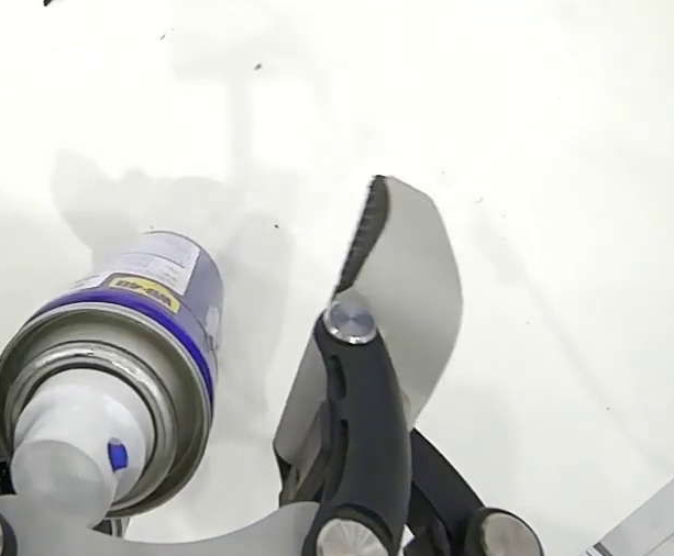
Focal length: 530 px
distant one of the blue-and-silver spray can at (136, 334), the spot at pixel (72, 148): The spot at pixel (72, 148)
distant one of the spot at pixel (404, 284), the spot at pixel (45, 524): The spot at pixel (404, 284)
distant one of the spot at pixel (41, 371), the spot at pixel (604, 456): The spot at pixel (604, 456)
distant one of the spot at pixel (550, 554), the spot at pixel (255, 235): The spot at pixel (550, 554)
the spot at pixel (404, 284) distance from the blue-and-silver spray can at (136, 334): 2 inches
